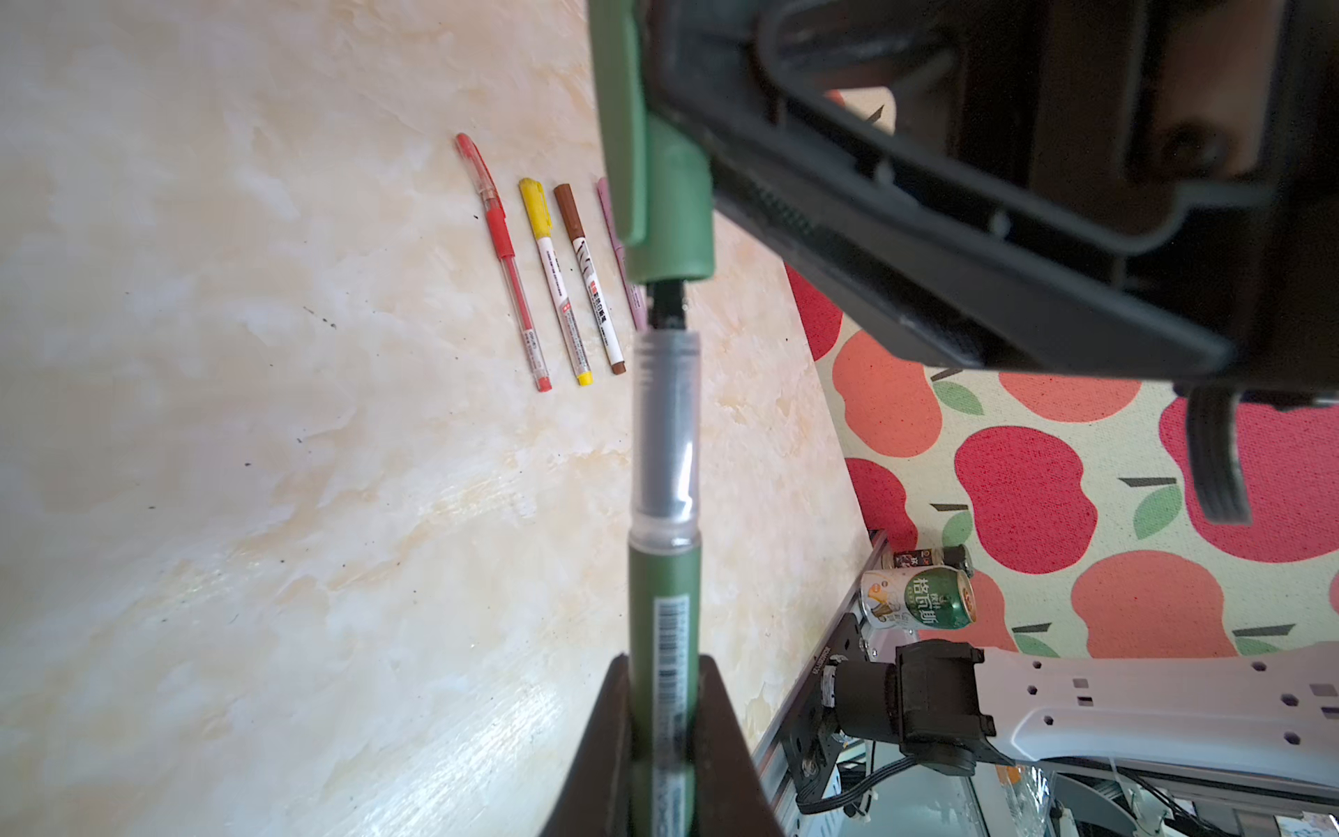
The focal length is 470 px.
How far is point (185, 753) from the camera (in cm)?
15.7
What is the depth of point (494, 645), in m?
0.242
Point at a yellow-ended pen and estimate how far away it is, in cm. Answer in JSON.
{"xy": [532, 193], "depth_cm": 32.6}
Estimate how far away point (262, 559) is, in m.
0.183
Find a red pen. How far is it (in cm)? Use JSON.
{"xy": [495, 216], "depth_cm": 30.2}
